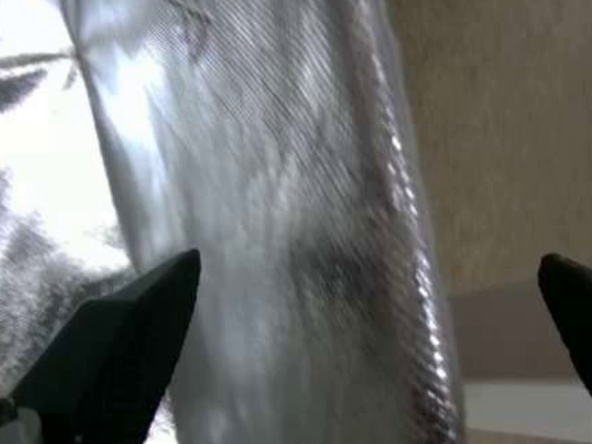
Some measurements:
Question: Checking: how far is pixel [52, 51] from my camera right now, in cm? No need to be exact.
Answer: Pixel [52, 51] appears at a camera distance of 30cm.

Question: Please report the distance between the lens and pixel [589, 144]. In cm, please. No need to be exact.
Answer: The estimated depth of pixel [589, 144] from the camera is 56cm.

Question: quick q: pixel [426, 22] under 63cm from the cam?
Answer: Yes.

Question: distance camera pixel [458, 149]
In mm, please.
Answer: From where the picture was taken, pixel [458, 149] is about 453mm away.

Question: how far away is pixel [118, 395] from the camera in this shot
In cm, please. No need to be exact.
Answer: Pixel [118, 395] has a depth from the camera of 8cm.

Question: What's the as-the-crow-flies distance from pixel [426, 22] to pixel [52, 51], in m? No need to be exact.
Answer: In the real scene, pixel [426, 22] and pixel [52, 51] are separated by 0.35m, point to point.

